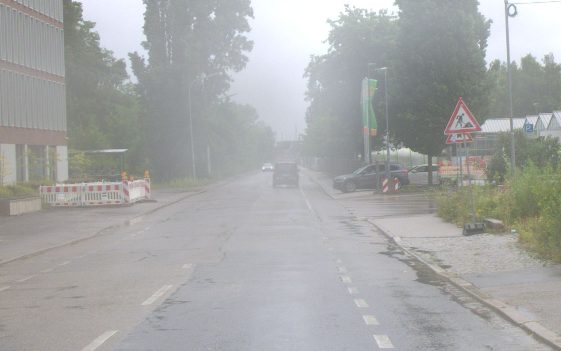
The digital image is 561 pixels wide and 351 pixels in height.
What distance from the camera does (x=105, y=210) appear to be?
211 ft

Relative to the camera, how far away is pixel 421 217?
42.8 meters

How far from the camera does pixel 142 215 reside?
6461 centimetres

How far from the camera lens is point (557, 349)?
1272 cm

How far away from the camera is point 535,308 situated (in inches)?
619

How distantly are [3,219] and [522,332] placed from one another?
3909 centimetres

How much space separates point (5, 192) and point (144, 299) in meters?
45.9

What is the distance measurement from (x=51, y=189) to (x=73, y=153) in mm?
7769

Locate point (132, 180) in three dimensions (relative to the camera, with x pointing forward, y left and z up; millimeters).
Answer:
(71374, 7517, -235)

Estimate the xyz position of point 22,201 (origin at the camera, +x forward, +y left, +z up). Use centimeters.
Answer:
(5661, 1035, -105)

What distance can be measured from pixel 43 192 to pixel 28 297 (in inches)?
1900

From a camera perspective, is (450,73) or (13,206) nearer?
(13,206)

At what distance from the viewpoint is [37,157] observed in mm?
78258

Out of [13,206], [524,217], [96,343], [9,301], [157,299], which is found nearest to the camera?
[96,343]

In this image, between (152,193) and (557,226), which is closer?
(557,226)

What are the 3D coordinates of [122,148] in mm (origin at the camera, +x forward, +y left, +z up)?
(64587, 7247, 1232)

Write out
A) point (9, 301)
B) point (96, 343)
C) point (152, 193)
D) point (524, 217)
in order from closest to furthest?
1. point (96, 343)
2. point (9, 301)
3. point (524, 217)
4. point (152, 193)

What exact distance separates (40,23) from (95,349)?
6812cm

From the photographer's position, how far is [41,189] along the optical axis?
221ft

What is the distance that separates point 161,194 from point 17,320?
2152 inches

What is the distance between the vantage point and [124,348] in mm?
13074

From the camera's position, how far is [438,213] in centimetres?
4286

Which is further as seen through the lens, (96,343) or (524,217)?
(524,217)
